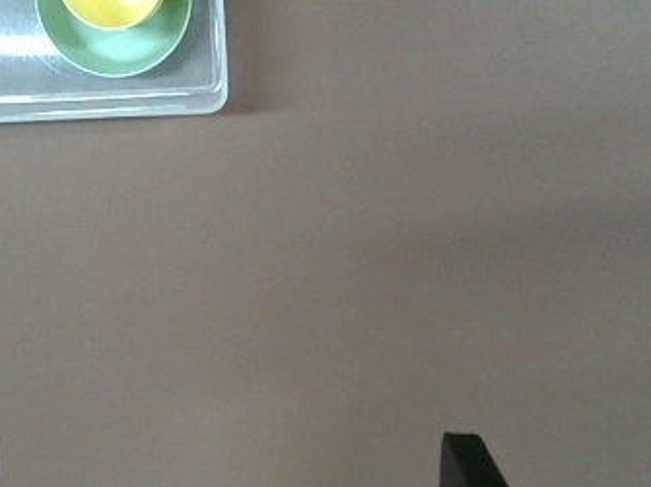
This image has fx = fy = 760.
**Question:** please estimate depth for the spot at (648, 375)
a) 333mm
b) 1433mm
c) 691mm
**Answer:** c

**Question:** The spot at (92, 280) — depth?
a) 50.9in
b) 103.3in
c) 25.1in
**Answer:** c

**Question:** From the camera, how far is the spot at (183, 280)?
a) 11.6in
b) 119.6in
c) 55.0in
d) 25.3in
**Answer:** d

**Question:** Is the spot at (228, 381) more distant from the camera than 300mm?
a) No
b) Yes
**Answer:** b

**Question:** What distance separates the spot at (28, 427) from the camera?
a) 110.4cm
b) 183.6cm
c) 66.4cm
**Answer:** c

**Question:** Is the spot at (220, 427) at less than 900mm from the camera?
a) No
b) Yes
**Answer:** b

